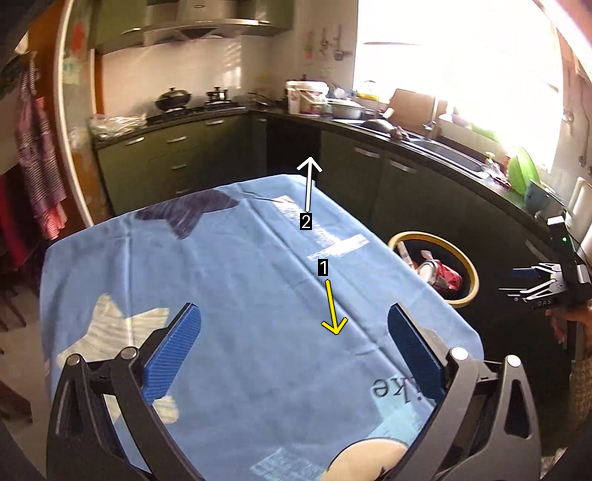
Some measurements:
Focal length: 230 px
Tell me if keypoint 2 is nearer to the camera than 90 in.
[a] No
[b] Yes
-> b
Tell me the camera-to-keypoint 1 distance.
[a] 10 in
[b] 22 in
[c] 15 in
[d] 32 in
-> a
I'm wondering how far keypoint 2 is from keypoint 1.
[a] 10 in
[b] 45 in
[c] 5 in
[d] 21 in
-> b
